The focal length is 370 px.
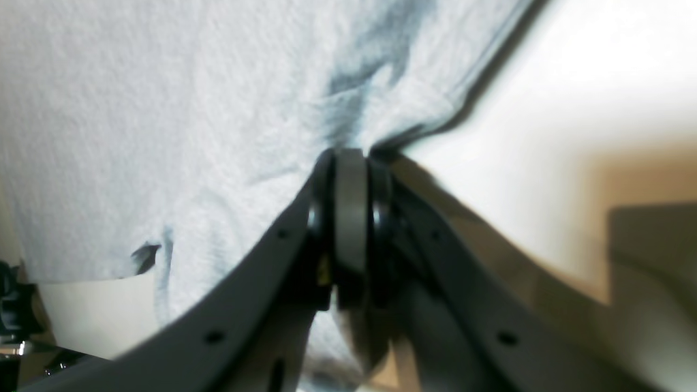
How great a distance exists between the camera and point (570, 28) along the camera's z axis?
8.7cm

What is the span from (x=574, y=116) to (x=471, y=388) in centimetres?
6.9

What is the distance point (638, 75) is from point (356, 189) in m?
0.07

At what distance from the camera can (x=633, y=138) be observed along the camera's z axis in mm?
84

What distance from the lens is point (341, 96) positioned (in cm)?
11.4

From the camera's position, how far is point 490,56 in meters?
0.09

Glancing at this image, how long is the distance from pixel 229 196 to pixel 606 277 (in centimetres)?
13.7

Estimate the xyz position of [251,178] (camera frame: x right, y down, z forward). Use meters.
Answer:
(-0.038, -0.007, 0.151)

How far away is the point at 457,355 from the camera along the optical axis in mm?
64

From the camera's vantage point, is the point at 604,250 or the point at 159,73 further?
the point at 159,73

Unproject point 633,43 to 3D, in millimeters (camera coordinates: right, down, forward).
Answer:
(63, -34, 81)

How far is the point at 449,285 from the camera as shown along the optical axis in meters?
0.07

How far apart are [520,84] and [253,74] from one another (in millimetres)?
94

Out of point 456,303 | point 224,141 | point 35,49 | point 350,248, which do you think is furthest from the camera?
point 35,49

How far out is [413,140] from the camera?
10.9 cm

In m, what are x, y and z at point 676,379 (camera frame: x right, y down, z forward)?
(0.081, 0.045, 0.088)

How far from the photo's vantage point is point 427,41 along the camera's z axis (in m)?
0.10

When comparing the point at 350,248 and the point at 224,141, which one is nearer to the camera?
the point at 350,248

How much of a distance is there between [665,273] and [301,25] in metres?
0.12

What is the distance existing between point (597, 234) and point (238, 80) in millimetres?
132

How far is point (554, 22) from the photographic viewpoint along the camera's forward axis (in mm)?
89

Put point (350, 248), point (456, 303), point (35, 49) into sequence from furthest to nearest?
point (35, 49)
point (350, 248)
point (456, 303)
